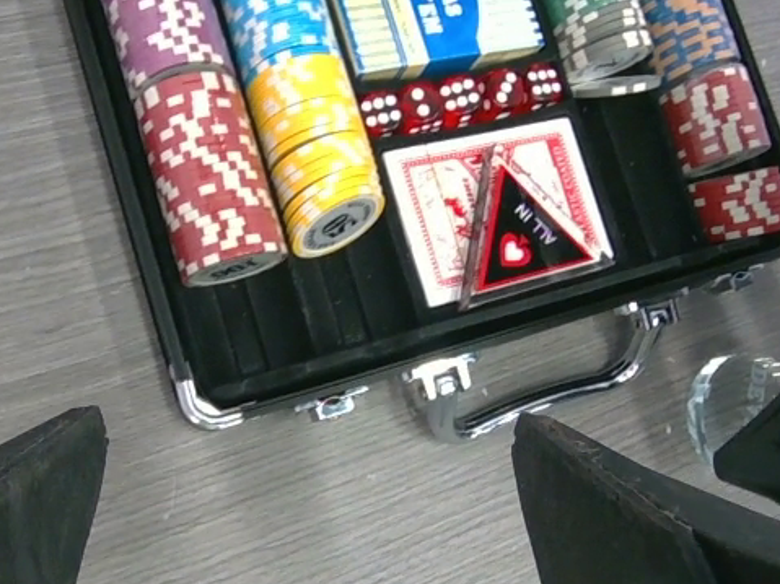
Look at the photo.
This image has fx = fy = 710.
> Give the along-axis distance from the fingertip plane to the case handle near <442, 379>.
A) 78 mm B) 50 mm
A
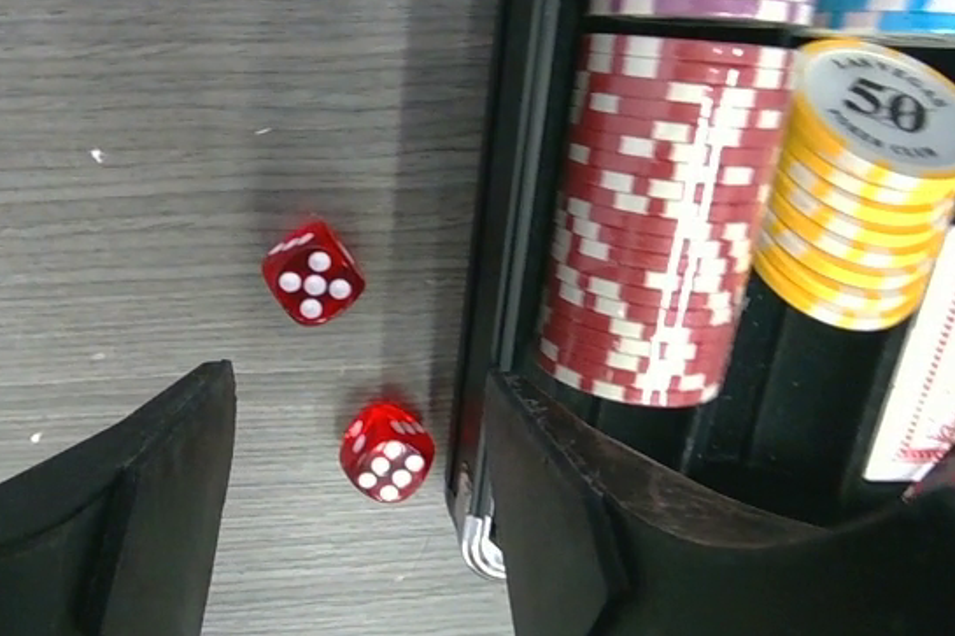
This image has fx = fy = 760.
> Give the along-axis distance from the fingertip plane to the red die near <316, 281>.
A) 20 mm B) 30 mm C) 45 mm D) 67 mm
B
